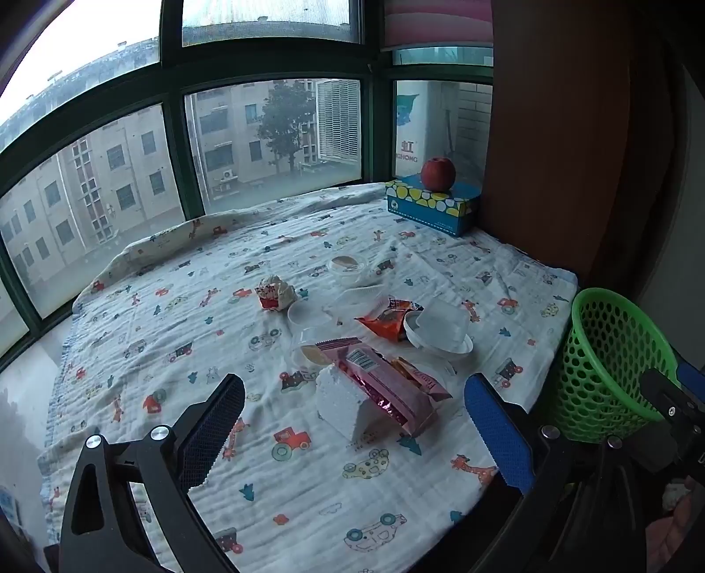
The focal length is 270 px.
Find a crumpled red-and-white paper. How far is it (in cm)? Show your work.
Location: (276, 293)
Edge pixels: (267, 277), (283, 310)
Span in pixels = √((283 - 267)² + (310 - 277)²) = 37 px
True span ≈ 5.4 cm
Depth = focal length · true span / span in pixels = 270 · 5.4 / 37 = 39.4 cm
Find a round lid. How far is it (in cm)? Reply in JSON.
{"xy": [306, 315], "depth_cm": 40.2}
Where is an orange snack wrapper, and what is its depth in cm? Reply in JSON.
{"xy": [388, 319], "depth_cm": 34.5}
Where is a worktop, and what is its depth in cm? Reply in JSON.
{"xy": [132, 344], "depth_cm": 35.2}
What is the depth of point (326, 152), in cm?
77.6
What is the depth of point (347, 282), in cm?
46.1
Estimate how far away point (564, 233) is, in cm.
41.4
